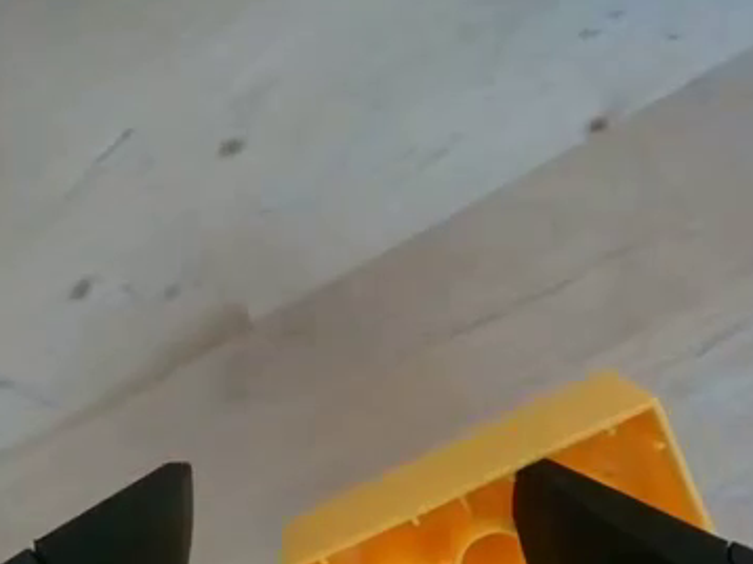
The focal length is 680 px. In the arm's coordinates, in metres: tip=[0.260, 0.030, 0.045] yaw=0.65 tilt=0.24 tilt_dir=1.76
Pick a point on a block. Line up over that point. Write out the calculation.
Block: at (503, 546)
Where the gripper would land: (306, 411)
Offset right in the picture ≈ 0.024 m
Offset up in the picture ≈ -0.011 m
Picture right, in the arm's axes = (cos(yaw), sin(yaw)) = (cos(0.65), sin(0.65)) = (0.796, 0.605)
Picture up, in the arm's axes = (-sin(yaw), cos(yaw)) = (-0.605, 0.796)
Move = offset right · picture right + offset up · picture up = 0.024 · (0.796, 0.605) + (-0.011) · (-0.605, 0.796) = (0.026, 0.006) m
Target = tip + move = (0.260, 0.030) + (0.026, 0.006) = (0.286, 0.036) m
Length of the move = √(0.026² + 0.006²) = 0.027 m
Lined up before moving (within 0.02 m)? 0.027 ≥ 0.02, so no
